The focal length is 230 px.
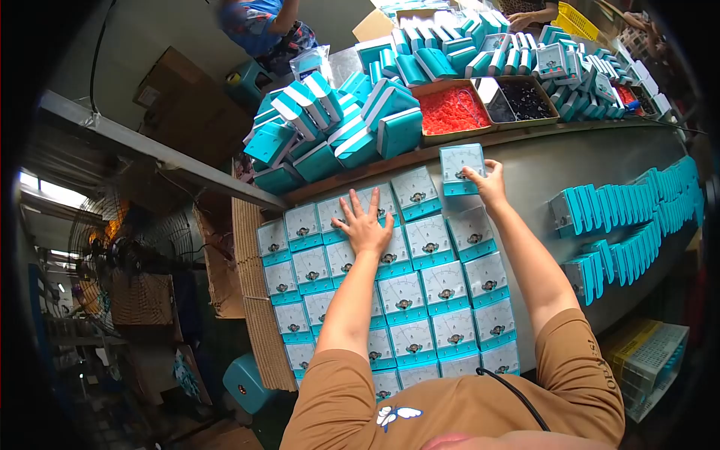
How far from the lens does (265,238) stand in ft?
2.062

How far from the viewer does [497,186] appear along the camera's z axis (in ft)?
1.339

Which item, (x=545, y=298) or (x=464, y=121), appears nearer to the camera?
(x=545, y=298)

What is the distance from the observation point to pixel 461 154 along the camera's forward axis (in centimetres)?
47.3

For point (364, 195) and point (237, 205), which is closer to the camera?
point (364, 195)

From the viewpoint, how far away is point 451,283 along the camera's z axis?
50.7 centimetres

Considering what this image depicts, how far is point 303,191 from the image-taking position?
61.2cm

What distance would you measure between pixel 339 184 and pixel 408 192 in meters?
0.180

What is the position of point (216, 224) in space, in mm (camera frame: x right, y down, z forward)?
(-1344, -71, 1709)

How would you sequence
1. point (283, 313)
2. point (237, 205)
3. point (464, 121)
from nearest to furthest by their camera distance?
1. point (464, 121)
2. point (283, 313)
3. point (237, 205)

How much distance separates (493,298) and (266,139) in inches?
27.27

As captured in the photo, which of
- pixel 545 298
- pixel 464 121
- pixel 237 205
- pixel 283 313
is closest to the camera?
pixel 545 298

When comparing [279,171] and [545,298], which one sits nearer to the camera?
[545,298]

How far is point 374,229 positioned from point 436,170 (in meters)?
0.241

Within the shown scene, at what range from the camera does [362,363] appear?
280 mm

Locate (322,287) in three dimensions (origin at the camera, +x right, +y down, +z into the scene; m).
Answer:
(-0.122, 0.144, 0.579)

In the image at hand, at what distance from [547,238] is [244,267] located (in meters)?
0.937

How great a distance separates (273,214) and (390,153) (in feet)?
1.323

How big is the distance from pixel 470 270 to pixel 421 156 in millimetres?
314

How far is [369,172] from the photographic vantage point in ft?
1.912

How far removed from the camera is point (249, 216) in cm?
68.8

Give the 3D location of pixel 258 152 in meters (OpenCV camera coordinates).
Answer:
(-0.285, -0.206, 0.519)

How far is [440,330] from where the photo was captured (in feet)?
1.627
